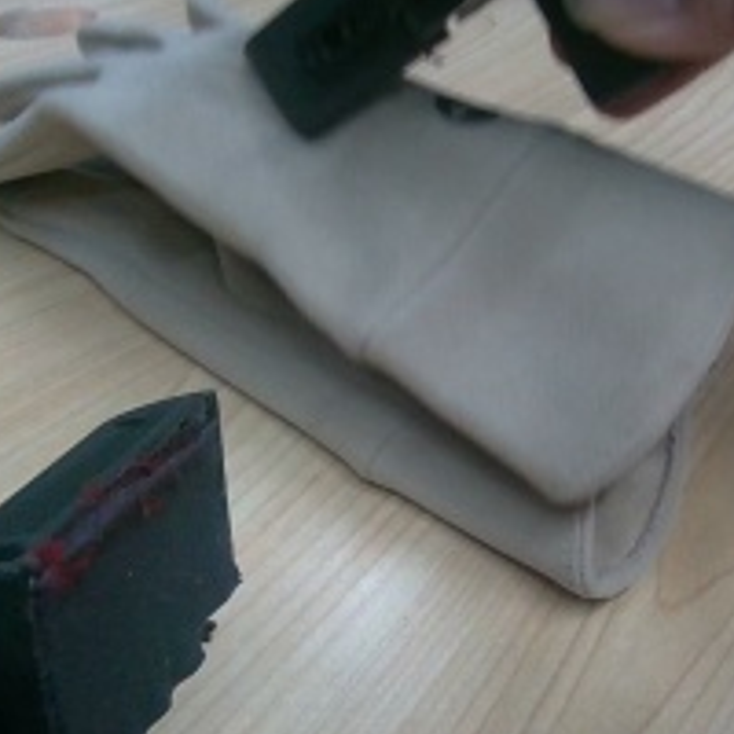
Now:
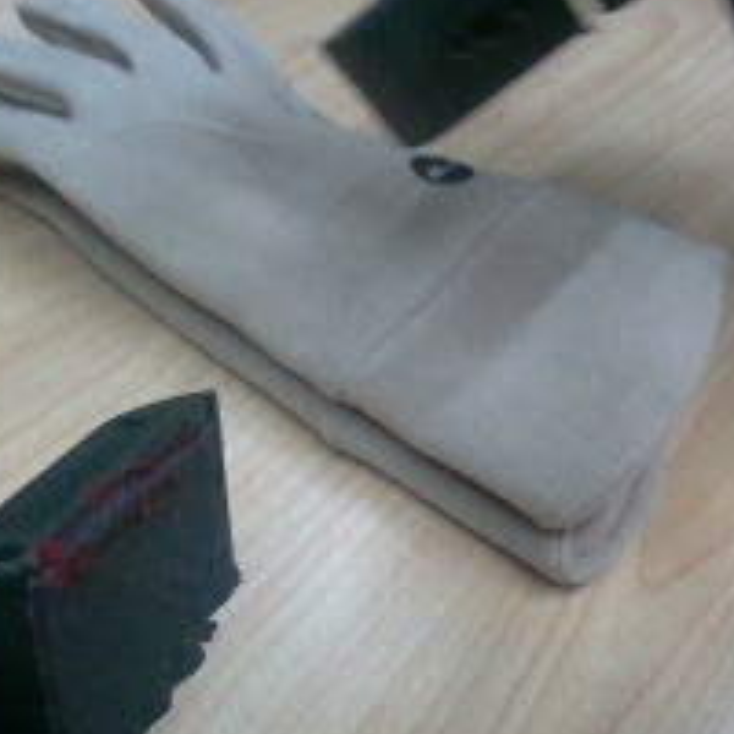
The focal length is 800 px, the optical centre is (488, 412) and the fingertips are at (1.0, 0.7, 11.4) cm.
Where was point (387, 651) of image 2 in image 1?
[415, 671]
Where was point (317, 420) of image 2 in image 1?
[349, 453]
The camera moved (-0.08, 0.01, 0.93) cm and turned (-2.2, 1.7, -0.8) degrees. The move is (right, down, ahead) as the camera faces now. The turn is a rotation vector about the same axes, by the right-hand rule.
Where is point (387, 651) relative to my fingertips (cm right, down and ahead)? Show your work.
In image 1: (415, 671)
Lens distortion: small
Corrected for the turn = (415, 671) rotated by (2.2, -1.7, 0.8) degrees = (389, 637)
Disparity in y = 637 - 651 = -14 px
Pixels from centre = 637 - 412 = 225 px
Depth = (focal length * move down - pixels from centre * move ahead) / disparity = (800 * 0.01 - 225 * 0.93) / (-14) = (8 - 209.25) / (-14) = -201.25 / (-14) = 14.4 cm
Right of the camera = (x - centre x) * depth / focal length = (387 - 488) * 14.4 / 800 = -1.8 cm
Down from the camera = (y - centre y) * depth / focal length = (651 - 412) * 14.4 / 800 = 4.3 cm
From the fingertips = (right, down, depth) - fingertips = (-1.8, 4.3, 14.4) - (1.0, 0.7, 11.4) = (-2.8, 3.6, 3.0) cm
Between the fingers? no
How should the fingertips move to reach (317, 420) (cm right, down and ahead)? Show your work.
In image 1: (349, 453)
Lens distortion: small
Corrected for the turn = (349, 453) rotated by (2.2, -1.7, 0.8) degrees = (324, 420)
Disparity in x = 324 - 317 = 7 px, too small to triangulate
Depth by eye ≈ 17.3 cm
Right of the camera = (x - centre x) * depth / focal length = (317 - 488) * 17.3 / 800 = -3.7 cm
Down from the camera = (y - centre y) * depth / focal length = (420 - 412) * 17.3 / 800 = 0.2 cm
From the fingertips = (right, down, depth) - fingertips = (-3.7, 0.2, 17.3) - (1.0, 0.7, 11.4) = (-4.7, -0.5, 5.9) cm
Between the fingers? no
